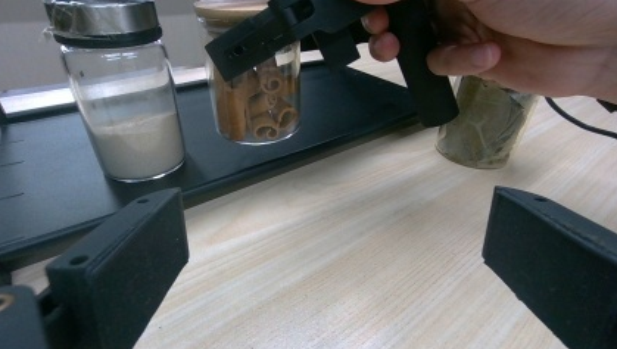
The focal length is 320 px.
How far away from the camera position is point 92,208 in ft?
0.574

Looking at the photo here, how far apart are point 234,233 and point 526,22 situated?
0.178 meters

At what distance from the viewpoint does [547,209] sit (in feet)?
0.245

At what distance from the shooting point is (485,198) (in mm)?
215

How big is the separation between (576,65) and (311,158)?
16.5cm

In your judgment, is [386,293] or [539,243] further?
[386,293]

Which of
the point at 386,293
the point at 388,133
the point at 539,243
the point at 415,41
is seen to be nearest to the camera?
the point at 539,243

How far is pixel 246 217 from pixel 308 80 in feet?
0.852

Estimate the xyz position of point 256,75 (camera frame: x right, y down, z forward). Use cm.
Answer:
(-3.5, -6.8, 22.0)

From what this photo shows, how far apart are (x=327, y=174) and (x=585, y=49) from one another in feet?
0.513

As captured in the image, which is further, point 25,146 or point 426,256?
point 25,146

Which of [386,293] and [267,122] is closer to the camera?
[386,293]

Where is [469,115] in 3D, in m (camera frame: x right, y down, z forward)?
(0.119, -0.044, 0.237)

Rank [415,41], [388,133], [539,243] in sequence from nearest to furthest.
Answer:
[539,243] < [415,41] < [388,133]

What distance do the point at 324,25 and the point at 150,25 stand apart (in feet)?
0.303

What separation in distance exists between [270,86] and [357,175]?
0.090 meters

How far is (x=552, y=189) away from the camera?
0.733ft

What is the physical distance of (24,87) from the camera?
1.289 metres

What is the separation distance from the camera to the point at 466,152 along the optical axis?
0.246m

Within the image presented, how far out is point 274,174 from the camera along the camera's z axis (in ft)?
0.740

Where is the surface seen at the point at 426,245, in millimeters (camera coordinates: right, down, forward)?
(65, 39, 175)

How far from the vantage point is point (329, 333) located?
130mm

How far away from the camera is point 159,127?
0.639 feet
